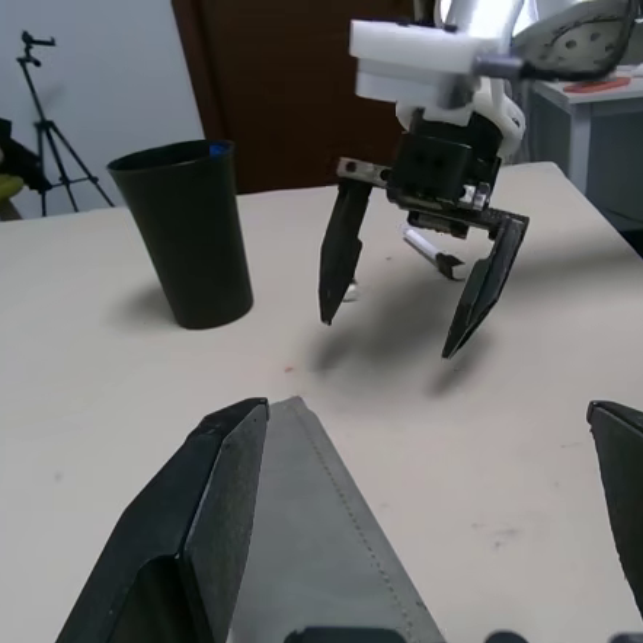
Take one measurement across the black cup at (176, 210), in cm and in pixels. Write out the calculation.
Actual span ≈ 13.1 cm
Opposite edges: (168, 145), (193, 327)
Apparent span = √((193 − 168)² + (327 − 145)²) = 184 px
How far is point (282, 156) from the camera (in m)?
2.197
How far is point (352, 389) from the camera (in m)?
0.319
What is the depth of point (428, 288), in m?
0.415
